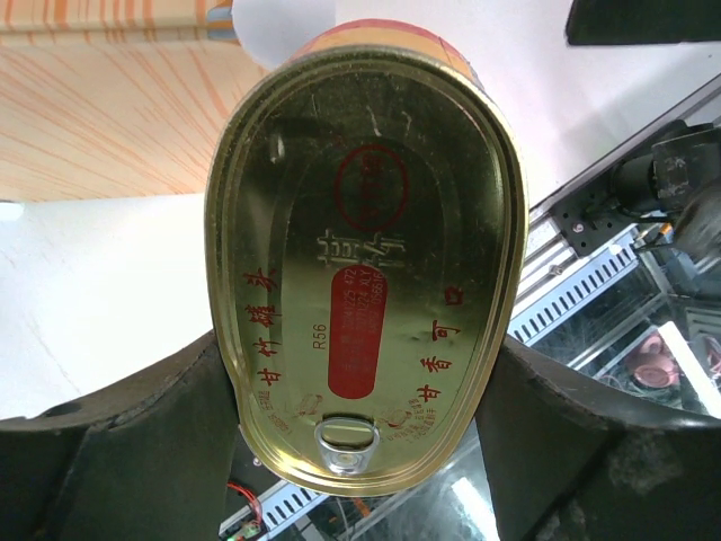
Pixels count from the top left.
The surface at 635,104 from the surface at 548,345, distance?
30.7 cm

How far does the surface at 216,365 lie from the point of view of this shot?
11.0 cm

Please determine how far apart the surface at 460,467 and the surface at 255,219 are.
49.3 cm

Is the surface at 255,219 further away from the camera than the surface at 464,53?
no

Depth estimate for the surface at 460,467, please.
50.3 cm

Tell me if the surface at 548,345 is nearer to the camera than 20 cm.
no

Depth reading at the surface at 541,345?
50.4 cm

